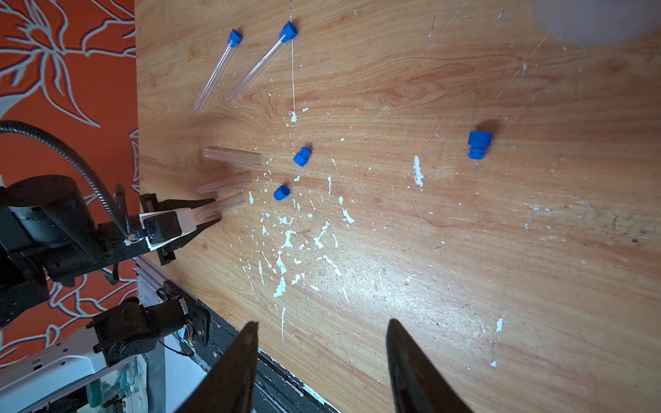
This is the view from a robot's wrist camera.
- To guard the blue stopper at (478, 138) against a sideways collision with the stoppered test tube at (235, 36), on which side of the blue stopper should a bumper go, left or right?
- Left.
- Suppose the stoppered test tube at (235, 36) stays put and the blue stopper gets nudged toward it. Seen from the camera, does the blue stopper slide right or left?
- Left.
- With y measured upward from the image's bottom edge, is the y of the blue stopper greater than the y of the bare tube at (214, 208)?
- Yes.
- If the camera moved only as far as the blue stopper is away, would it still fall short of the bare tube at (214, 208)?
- Yes.
